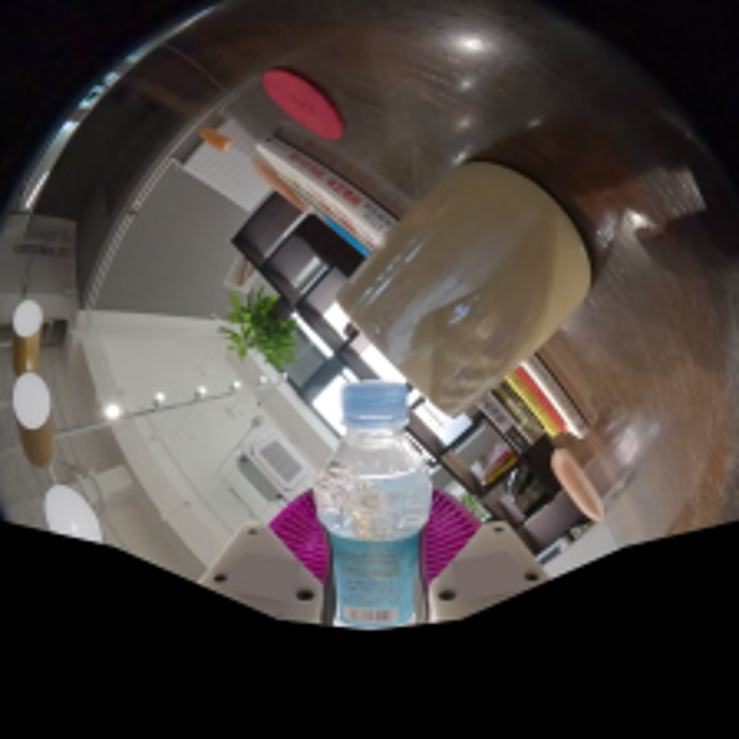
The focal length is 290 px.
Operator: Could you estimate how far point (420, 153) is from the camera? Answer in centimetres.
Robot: 12.9 centimetres
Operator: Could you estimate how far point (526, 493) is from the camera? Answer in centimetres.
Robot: 143.7 centimetres
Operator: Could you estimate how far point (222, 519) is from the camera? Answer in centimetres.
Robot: 310.7 centimetres
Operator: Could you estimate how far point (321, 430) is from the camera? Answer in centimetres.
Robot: 600.7 centimetres
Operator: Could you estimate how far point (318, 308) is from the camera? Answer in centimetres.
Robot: 175.4 centimetres
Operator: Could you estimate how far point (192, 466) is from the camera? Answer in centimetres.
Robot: 336.1 centimetres
